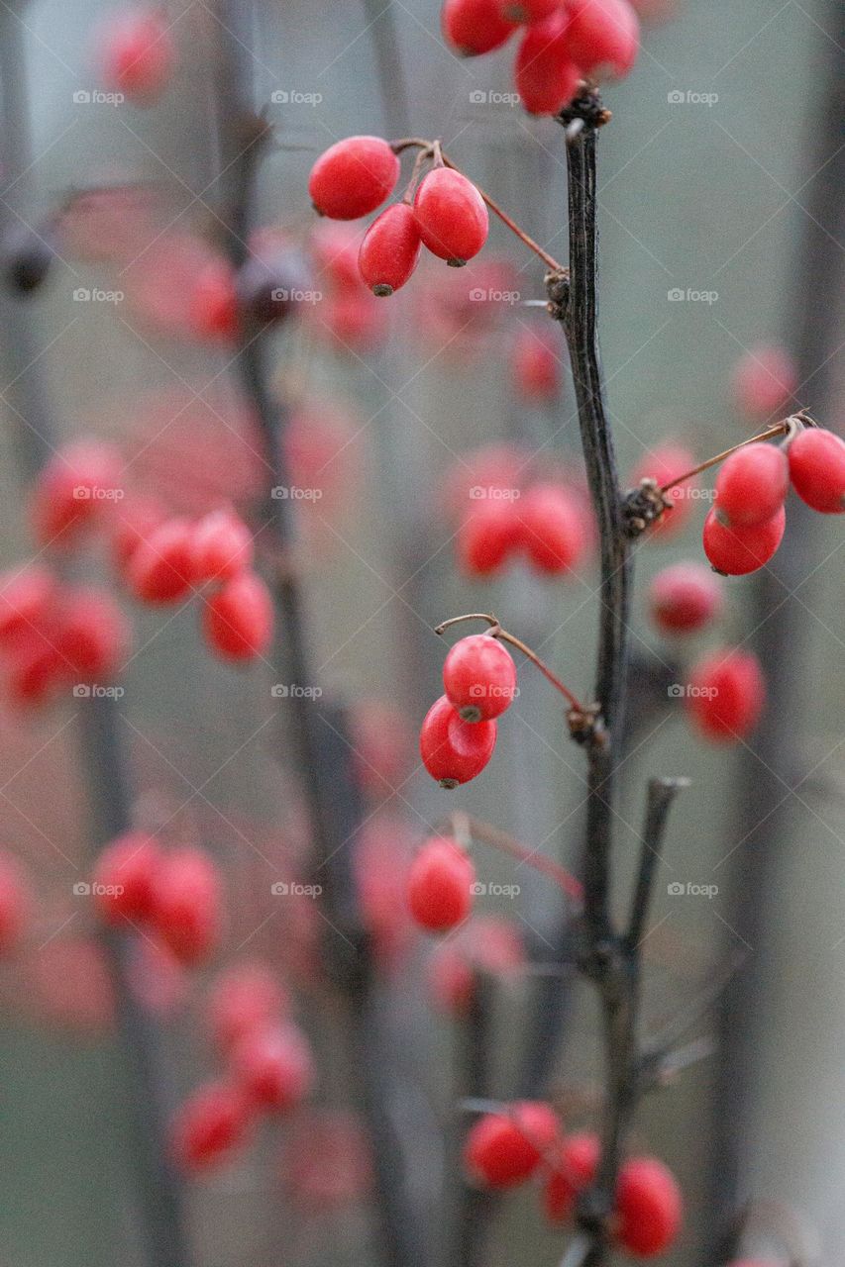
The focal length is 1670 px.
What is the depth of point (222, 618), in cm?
16.2
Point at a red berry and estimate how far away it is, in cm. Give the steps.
Position in the image: (186, 905)
Edge pixels: (184, 847), (190, 963)
Size in pixels = sqrt((190 - 184)^2 + (963 - 847)^2) = 116 px
True size ≈ 1.2 cm
Depth = focal length * true size / size in pixels = 1670 * 1.2 / 116 = 17.3 cm
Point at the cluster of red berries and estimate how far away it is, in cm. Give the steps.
Position in the image: (573, 1175)
Edge pixels: (471, 1129), (679, 1222)
Size in pixels = sqrt((679 - 471)^2 + (1222 - 1129)^2) = 228 px
True size ≈ 2.1 cm
Depth = focal length * true size / size in pixels = 1670 * 2.1 / 228 = 15.4 cm
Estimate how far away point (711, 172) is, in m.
0.21
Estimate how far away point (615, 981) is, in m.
0.14
